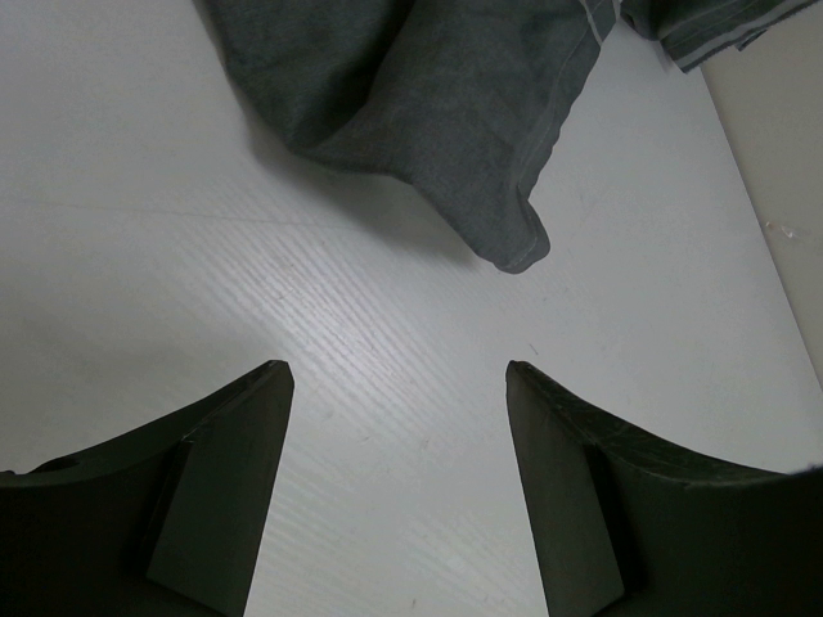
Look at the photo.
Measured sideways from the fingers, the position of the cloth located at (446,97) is 0.7 in to the right.
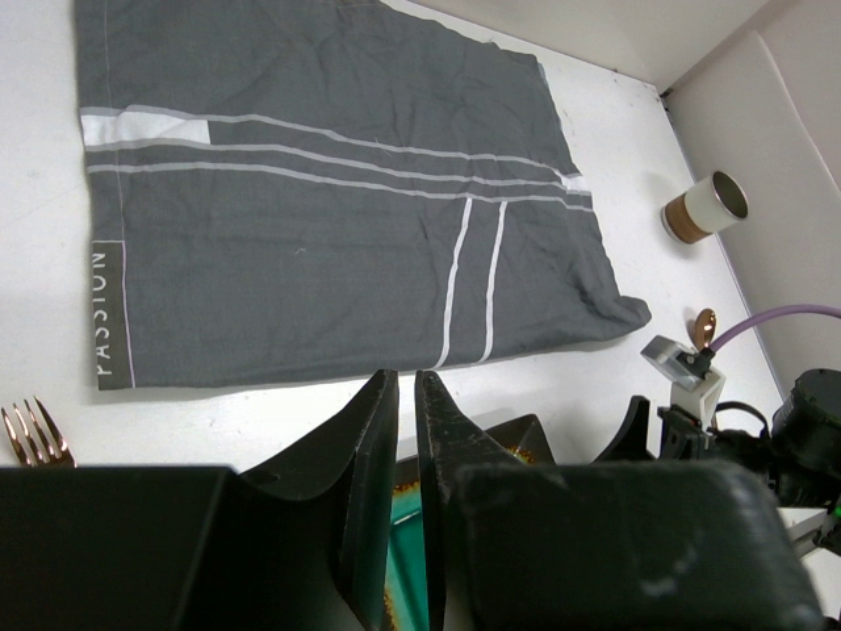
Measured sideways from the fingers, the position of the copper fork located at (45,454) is 8.4 in to the left.
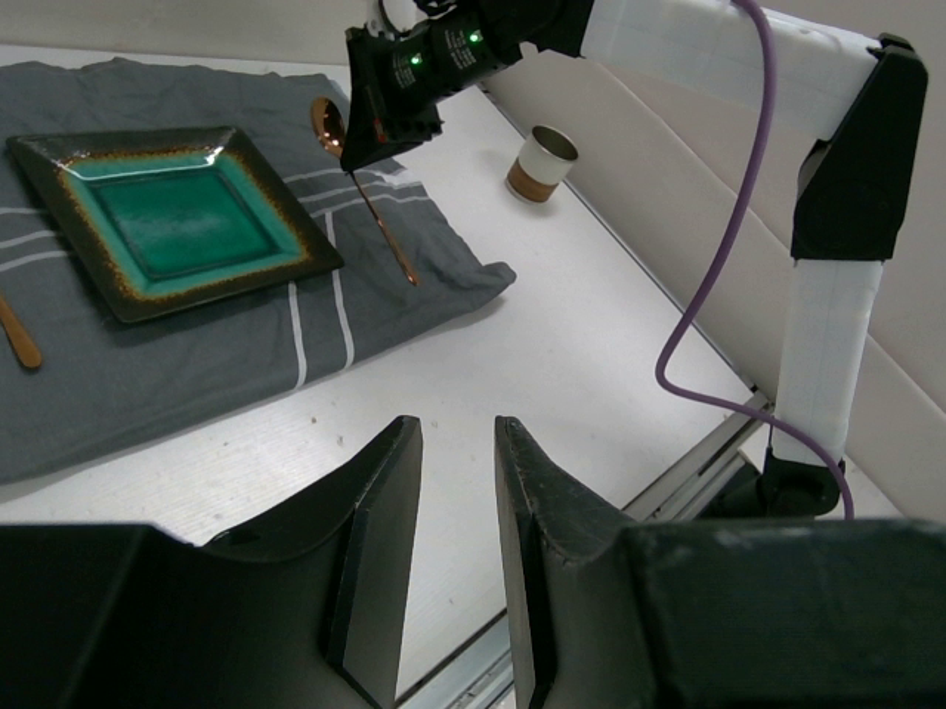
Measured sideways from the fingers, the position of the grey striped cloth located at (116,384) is 9.9 in to the left.
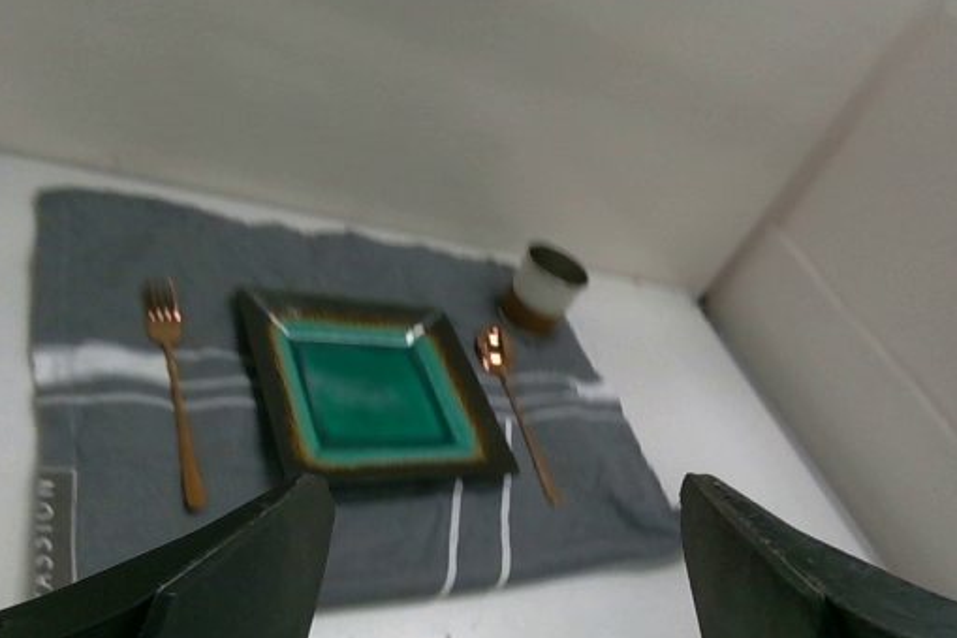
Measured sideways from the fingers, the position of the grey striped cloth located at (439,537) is 2.5 in to the left.
